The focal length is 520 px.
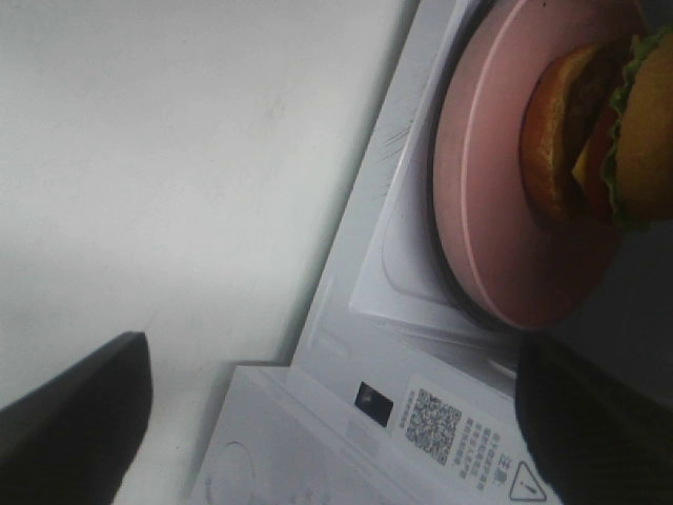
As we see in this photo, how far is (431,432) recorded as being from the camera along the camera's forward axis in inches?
7.36

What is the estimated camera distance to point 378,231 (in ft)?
0.840

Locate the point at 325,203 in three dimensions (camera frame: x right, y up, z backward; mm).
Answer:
(-7, 16, -303)

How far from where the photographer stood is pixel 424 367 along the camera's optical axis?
0.198 metres

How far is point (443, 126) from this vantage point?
0.252 metres

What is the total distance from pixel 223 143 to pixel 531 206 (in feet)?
0.653

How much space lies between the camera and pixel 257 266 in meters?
0.284

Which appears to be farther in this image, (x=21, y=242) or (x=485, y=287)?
(x=485, y=287)

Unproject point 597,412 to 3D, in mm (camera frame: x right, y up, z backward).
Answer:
(45, -31, -91)

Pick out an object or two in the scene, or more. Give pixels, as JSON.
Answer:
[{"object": "square code", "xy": [433, 421]}]

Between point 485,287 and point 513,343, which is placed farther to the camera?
point 513,343

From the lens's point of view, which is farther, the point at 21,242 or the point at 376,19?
the point at 376,19

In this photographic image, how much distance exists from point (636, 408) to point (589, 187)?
0.229 m

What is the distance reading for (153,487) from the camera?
10.73 inches

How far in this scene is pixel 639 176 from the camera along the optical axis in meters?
0.262

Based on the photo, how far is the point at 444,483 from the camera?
178 millimetres

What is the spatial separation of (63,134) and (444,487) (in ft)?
0.645

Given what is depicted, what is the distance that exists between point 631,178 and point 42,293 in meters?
0.279
